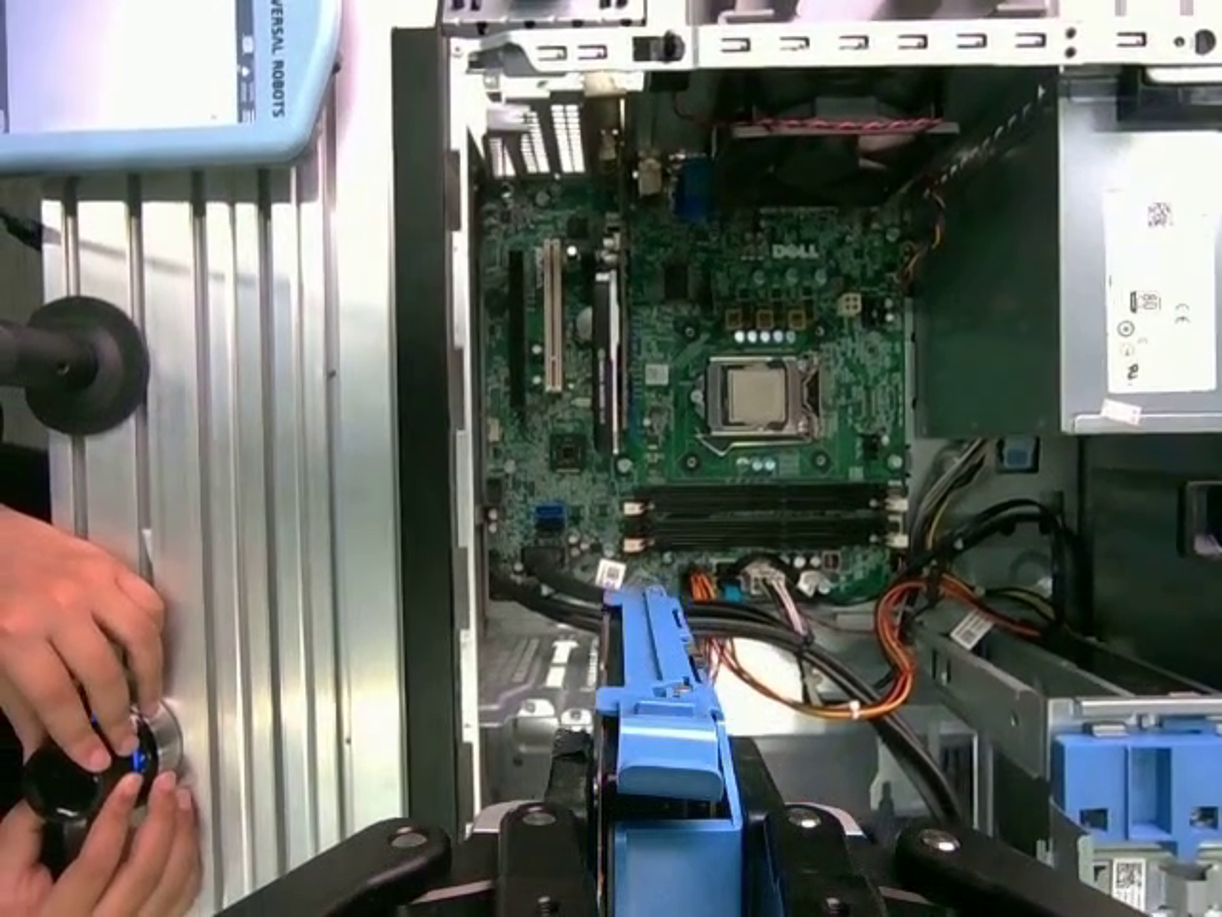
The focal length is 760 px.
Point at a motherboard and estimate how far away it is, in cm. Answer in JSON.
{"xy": [697, 381], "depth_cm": 43.5}
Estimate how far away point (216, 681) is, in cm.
46.8
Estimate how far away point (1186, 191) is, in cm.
29.3
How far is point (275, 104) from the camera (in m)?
0.411
